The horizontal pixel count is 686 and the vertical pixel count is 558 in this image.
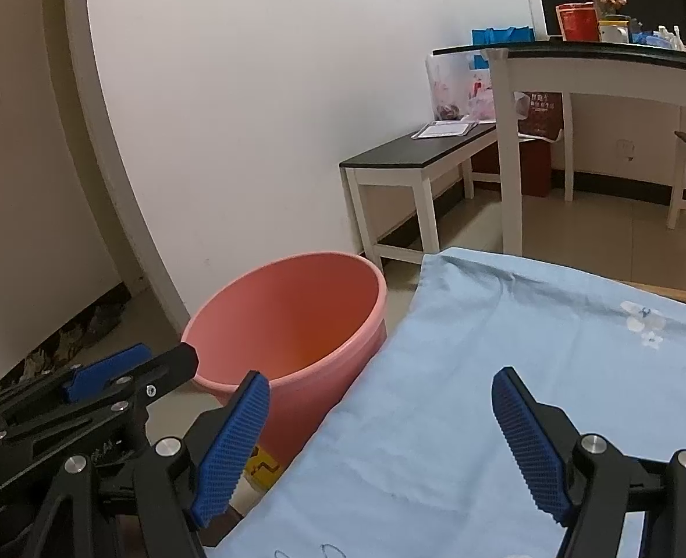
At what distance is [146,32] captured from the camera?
0.584 meters

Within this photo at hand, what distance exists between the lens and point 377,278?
354 mm

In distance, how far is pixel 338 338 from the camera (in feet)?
1.531

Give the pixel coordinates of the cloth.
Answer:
(589, 381)

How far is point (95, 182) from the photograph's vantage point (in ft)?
4.783

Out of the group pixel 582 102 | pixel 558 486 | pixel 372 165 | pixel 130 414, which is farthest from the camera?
pixel 582 102

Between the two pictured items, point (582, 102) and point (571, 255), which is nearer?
point (571, 255)

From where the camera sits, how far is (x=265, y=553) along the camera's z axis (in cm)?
17.4

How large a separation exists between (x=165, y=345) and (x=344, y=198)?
889 mm

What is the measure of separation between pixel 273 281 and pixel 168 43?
0.666 metres

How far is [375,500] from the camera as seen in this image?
0.199 m

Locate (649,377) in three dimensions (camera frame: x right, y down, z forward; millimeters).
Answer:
(240, 80, 199)

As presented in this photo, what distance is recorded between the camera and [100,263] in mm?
1613

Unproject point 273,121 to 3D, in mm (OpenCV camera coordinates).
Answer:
(-200, -432, 914)

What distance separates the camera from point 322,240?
3.770 feet

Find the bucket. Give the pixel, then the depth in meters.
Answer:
[292, 310], 0.468 meters

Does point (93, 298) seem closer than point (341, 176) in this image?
No

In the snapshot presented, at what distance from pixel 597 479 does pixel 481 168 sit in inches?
76.27
